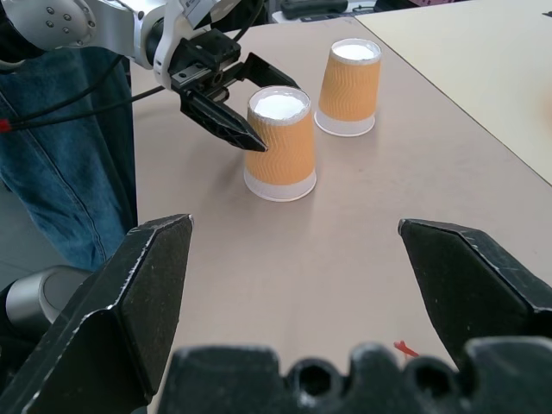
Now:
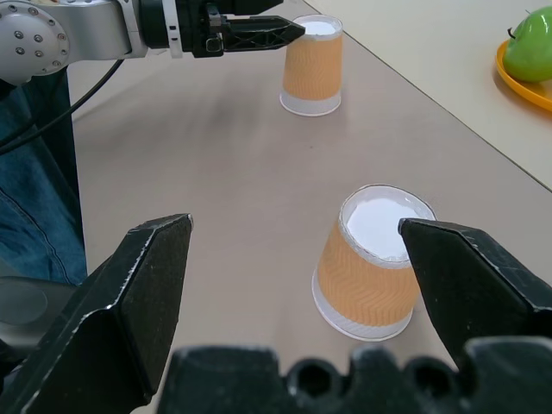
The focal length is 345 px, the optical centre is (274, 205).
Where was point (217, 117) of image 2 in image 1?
hidden
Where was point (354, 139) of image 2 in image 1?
[383, 161]
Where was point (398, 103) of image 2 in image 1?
[432, 128]
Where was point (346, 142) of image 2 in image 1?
[375, 163]
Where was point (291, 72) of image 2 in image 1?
[329, 93]
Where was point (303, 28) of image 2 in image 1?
moved
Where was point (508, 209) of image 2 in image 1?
out of view
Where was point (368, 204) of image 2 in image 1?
hidden
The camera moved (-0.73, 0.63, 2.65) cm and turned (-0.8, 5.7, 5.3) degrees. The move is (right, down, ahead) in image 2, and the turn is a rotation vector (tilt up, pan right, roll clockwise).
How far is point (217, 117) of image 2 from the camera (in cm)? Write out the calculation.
Match in image 1: hidden, so can't triangulate
Estimated depth ≈ 38.0 cm
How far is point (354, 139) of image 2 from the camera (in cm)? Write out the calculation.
Match in image 1: (383, 161)
Lens distortion: small
With the camera's turn undone = (383, 161) rotated by (0.8, -5.7, -5.3) degrees = (342, 149)
Shift in x = 342 - 354 = -12 px
Pixels from centre = 342 - 274 = 68 px
Depth = (focal length × move right - pixels from centre × move ahead) / shift = (345 × (-0.73) - 68 × 2.65) / (-12) = (-251.85 - 180.2) / (-12) = -432.05 / (-12) = 36.0 cm
